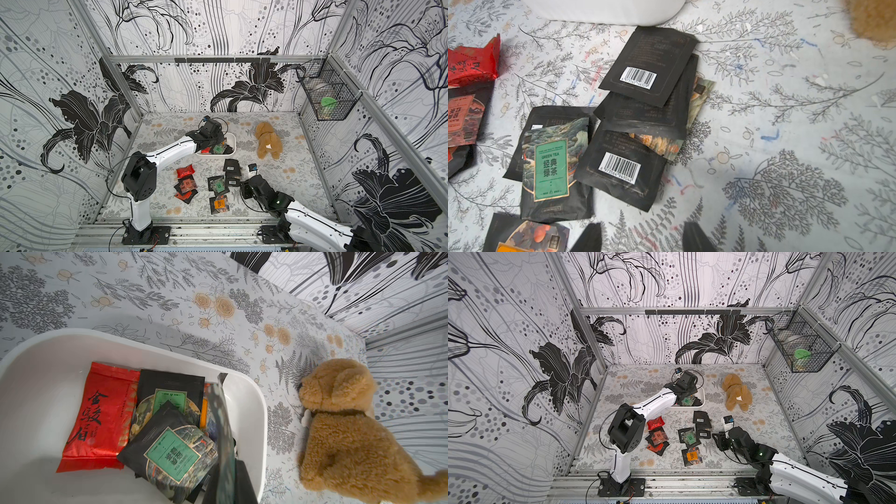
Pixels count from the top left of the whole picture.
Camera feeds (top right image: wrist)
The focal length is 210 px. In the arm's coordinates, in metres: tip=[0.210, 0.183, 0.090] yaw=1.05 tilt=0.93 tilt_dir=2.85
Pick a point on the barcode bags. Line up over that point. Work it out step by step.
Barcode bags: pixel (638, 77)
Spot straight below the gripper: (672, 228)
Error right in the picture ≈ -0.022 m
Error up in the picture ≈ 0.122 m
Picture right, in the arm's axes = (cos(yaw), sin(yaw)) = (cos(1.05), sin(1.05)) = (0.498, 0.867)
Picture up, in the arm's axes = (-sin(yaw), cos(yaw)) = (-0.867, 0.498)
Move = error right × picture right + error up × picture up = -0.022 × (0.498, 0.867) + 0.122 × (-0.867, 0.498) = (-0.117, 0.042) m
Goal = tip + move = (0.210, 0.183) + (-0.117, 0.042) = (0.093, 0.225) m
Length of the move = √((-0.117)² + 0.042²) = 0.124 m
Lined up before moving (within 0.02 m)? 0.124 ≥ 0.02, so no
